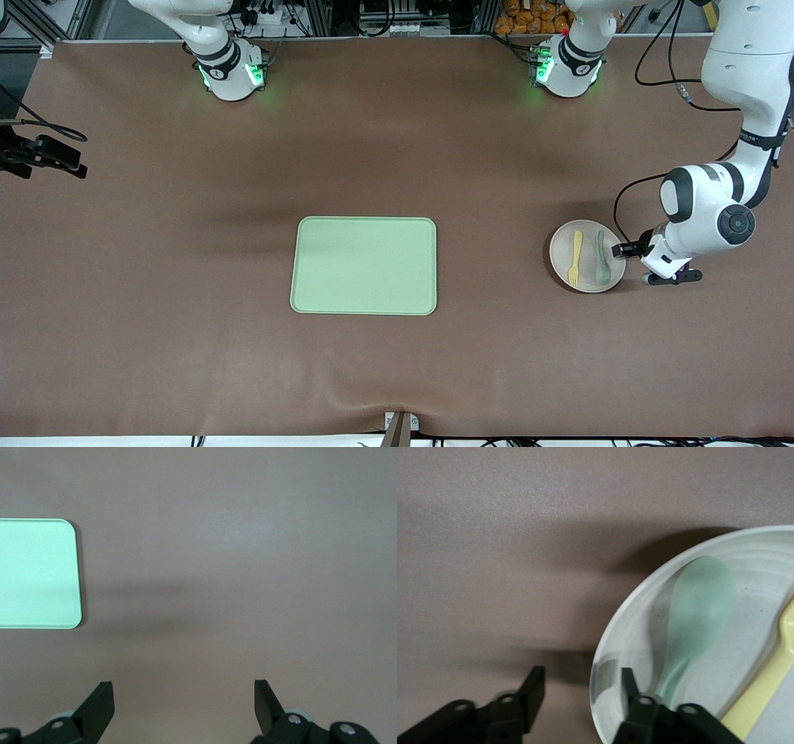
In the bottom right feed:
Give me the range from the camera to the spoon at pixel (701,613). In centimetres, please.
14.7 centimetres
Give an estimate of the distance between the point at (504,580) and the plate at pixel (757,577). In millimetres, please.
161 millimetres
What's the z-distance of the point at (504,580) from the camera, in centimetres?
15.3 centimetres
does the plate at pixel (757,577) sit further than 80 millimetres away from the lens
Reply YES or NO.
YES
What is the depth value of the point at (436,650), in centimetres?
16.6 centimetres
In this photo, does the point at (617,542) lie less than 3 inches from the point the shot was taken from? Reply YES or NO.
NO
